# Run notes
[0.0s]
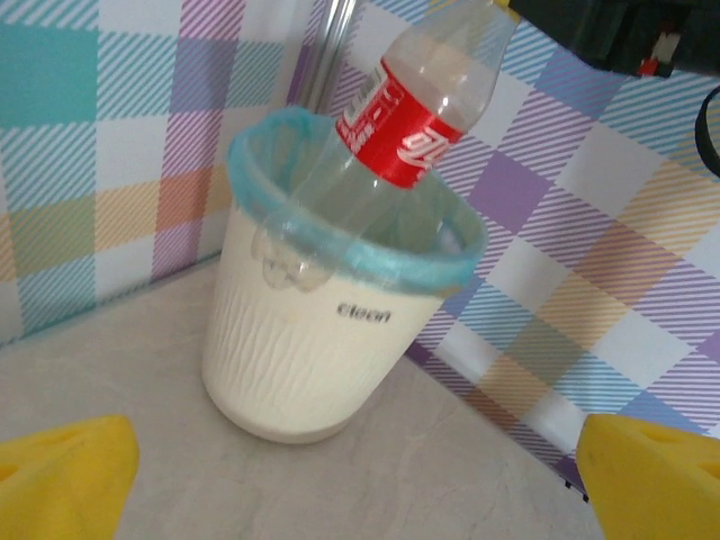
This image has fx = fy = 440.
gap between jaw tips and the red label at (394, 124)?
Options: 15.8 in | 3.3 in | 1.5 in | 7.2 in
7.2 in
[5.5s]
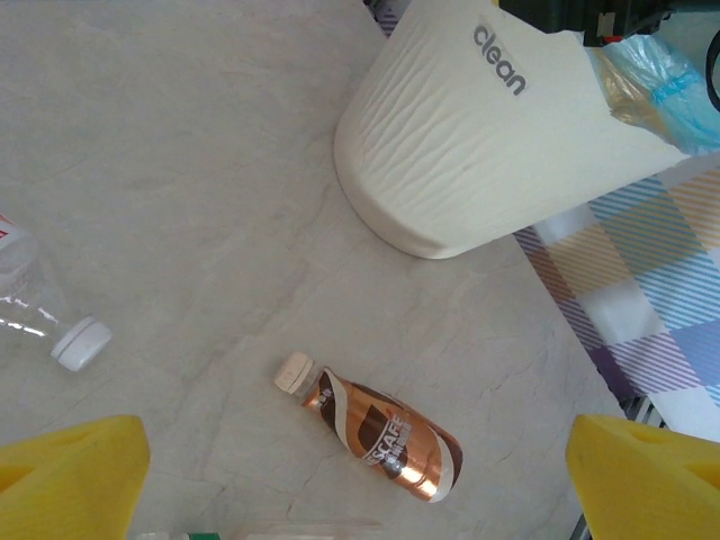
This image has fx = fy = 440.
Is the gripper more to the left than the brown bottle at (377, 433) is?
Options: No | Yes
Yes
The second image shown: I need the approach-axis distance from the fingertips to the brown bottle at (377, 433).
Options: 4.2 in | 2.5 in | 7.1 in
7.1 in
